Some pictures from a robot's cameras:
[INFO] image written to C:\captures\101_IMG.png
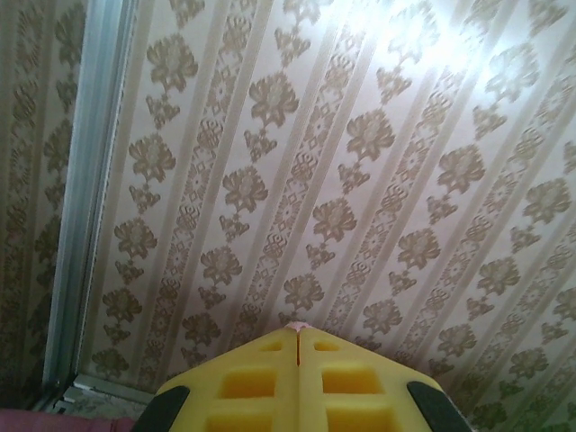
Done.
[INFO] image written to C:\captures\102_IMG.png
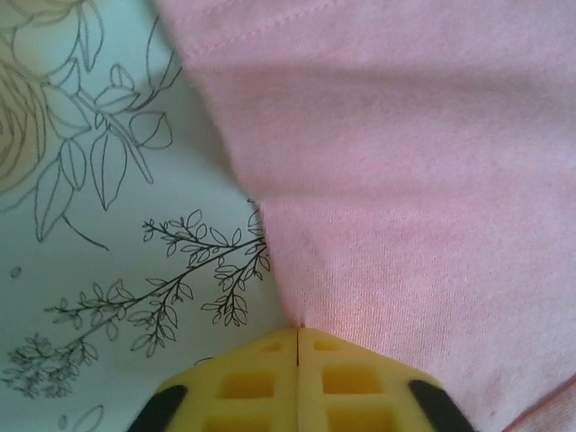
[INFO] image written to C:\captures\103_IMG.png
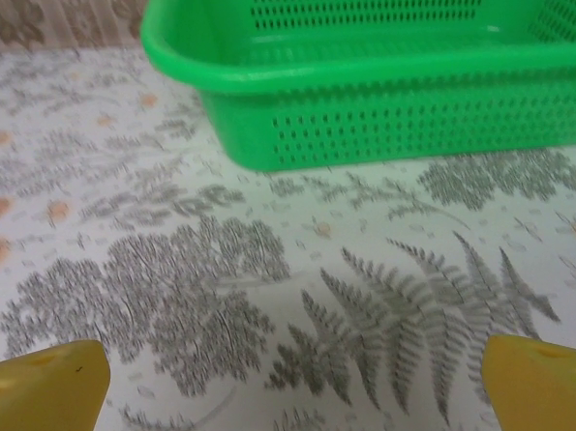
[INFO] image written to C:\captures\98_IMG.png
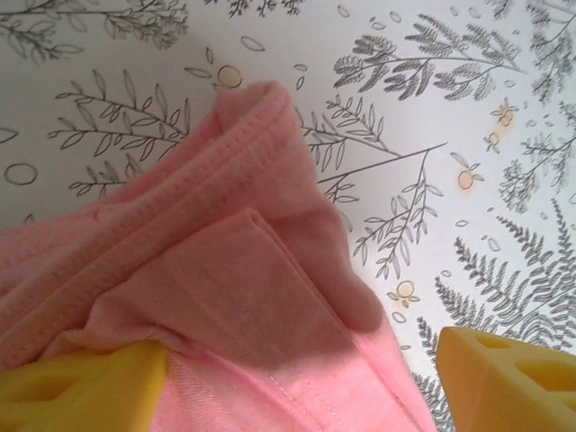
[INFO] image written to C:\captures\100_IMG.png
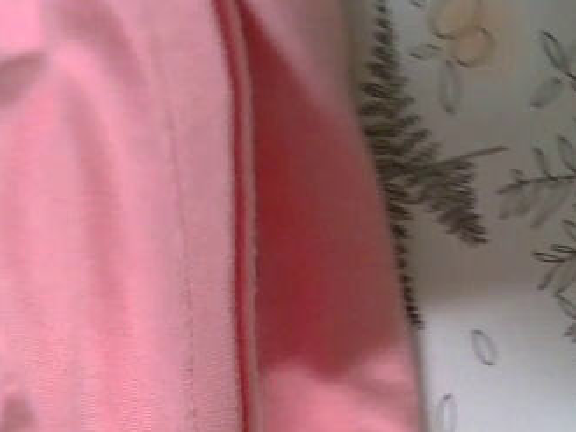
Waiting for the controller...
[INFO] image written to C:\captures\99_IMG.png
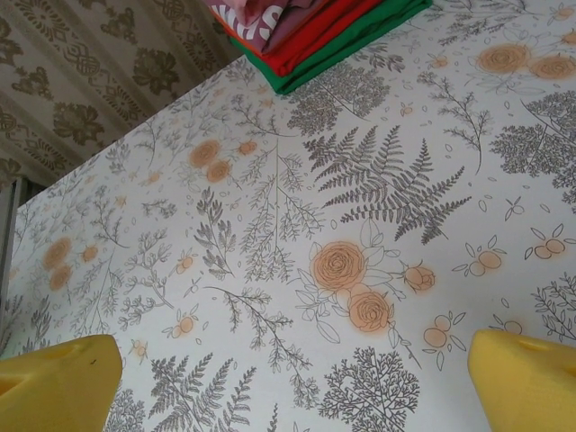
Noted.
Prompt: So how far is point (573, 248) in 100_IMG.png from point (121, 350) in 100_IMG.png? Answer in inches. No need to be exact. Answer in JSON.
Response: {"estimate_in": 4}

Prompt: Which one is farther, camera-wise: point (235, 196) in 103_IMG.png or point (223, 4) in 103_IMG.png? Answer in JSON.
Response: {"estimate": "point (223, 4) in 103_IMG.png"}

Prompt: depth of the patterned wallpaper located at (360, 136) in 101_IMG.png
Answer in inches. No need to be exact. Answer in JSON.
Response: {"estimate_in": 19}

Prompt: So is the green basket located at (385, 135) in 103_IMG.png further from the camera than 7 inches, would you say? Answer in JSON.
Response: {"estimate": true}

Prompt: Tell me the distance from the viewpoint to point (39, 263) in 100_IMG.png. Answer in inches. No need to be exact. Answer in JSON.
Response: {"estimate_in": 6}

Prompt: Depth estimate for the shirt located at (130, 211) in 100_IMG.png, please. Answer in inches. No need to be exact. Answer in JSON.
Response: {"estimate_in": 6}

